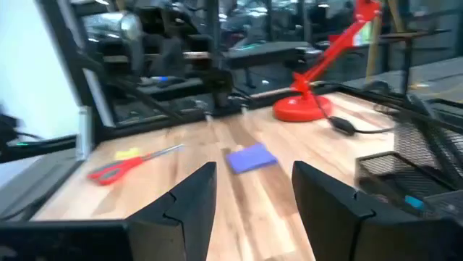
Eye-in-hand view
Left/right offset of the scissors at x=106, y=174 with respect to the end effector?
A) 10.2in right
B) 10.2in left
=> B
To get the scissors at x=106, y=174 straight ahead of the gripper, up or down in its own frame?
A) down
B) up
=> A
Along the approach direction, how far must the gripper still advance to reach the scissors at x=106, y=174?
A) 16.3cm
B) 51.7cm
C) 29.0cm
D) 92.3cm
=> C
